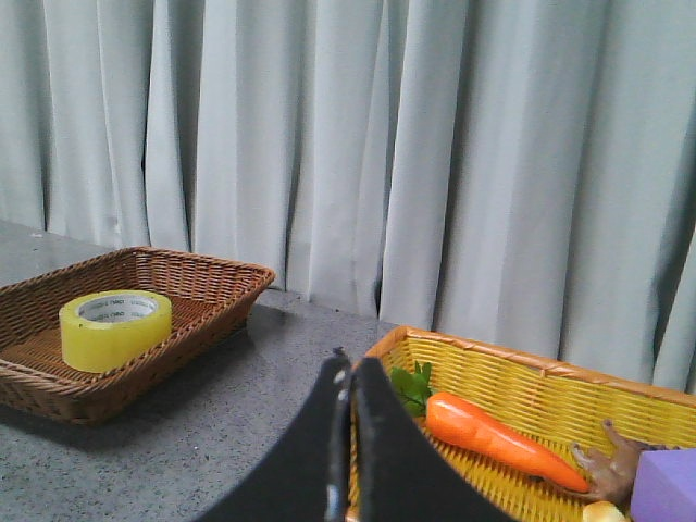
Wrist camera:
true distance the spot at (78, 319) to the spot at (380, 357): 0.30 metres
depth at the spot at (48, 208): 1.03 metres
the spot at (369, 464) vs the spot at (425, 169) farther: the spot at (425, 169)
closest between the spot at (349, 413) and the spot at (545, 74): the spot at (349, 413)
